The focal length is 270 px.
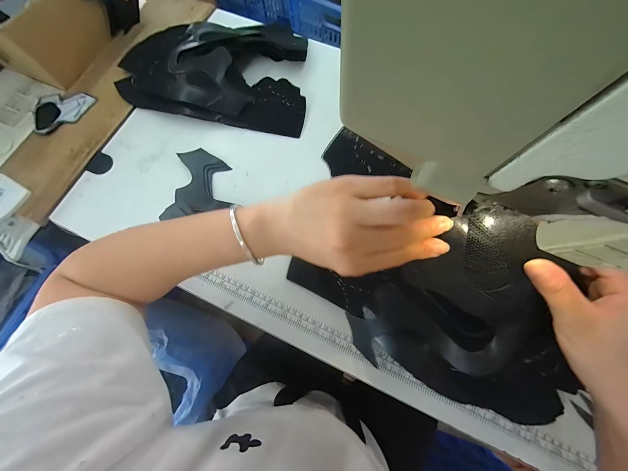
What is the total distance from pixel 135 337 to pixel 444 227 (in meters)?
0.290

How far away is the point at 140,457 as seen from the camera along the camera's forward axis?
0.585ft

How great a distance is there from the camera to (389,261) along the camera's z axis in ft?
0.683

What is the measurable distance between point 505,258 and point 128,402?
1.052ft

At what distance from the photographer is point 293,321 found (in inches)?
15.52

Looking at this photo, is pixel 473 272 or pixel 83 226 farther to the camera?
pixel 83 226

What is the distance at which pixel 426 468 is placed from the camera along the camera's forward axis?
675mm

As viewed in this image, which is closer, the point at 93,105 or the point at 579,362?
the point at 579,362

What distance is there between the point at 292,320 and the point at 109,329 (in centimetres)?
22.2

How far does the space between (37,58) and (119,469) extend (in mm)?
733

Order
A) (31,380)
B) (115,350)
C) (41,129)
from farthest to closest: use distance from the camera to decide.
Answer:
(41,129)
(115,350)
(31,380)

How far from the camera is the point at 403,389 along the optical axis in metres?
0.365

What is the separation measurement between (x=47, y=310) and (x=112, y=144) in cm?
39.2

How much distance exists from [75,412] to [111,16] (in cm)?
75.1

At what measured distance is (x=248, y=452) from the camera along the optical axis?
0.226 m

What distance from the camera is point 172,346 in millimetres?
587

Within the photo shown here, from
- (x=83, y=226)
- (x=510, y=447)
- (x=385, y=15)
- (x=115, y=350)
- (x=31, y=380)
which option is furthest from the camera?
(x=83, y=226)

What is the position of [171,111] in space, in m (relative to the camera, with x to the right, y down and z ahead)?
(-0.278, -0.242, 0.526)

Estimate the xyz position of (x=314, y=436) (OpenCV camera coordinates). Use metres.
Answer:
(0.000, 0.209, 0.279)

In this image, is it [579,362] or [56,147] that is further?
[56,147]

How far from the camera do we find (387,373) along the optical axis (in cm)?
37.1

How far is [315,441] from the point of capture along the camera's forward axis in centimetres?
27.6

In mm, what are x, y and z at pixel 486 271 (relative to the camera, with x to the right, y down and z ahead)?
(152, 32, 238)
